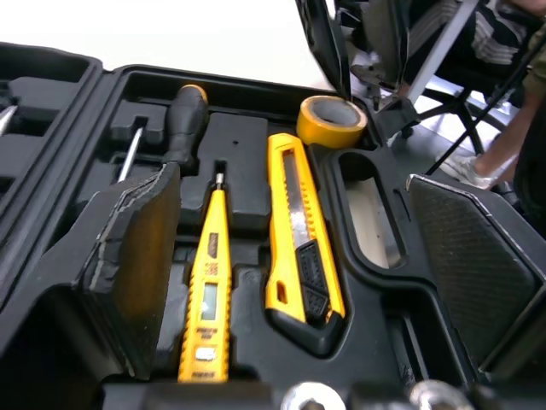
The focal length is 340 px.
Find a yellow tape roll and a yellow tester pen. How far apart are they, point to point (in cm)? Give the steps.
Yellow tape roll: pixel (330, 121), depth ≈ 23.2 cm
Yellow tester pen: pixel (206, 341), depth ≈ 13.3 cm
Gap in the image plane ≈ 13.0 cm
Depth gap = 23.2 - 13.3 = 9.9 cm
Straight-line distance = √(gap in the image plane² + depth gap²) = √(13.0² + 9.9²) = 16.3 cm
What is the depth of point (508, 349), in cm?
6.4
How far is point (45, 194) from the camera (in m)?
0.16
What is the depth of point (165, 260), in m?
0.08
